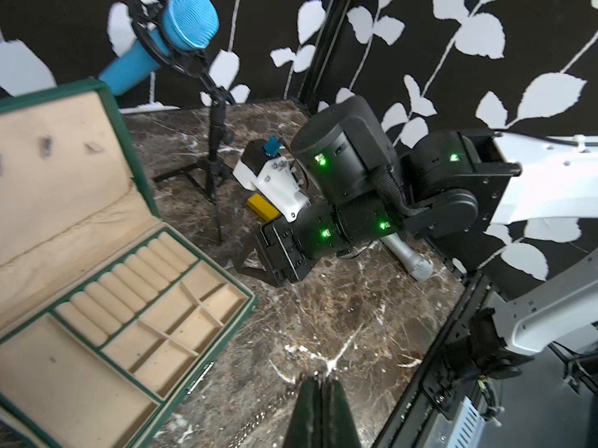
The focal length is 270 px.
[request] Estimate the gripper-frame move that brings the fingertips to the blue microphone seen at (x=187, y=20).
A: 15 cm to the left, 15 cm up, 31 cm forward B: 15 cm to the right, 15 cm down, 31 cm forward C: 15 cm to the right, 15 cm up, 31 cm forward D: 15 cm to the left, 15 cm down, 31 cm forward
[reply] A
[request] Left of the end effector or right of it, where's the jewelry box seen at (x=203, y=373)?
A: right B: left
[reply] B
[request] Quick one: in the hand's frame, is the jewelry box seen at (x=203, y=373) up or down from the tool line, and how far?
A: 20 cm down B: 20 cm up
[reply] A
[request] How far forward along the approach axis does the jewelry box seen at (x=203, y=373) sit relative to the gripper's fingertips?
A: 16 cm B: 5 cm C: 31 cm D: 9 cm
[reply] A
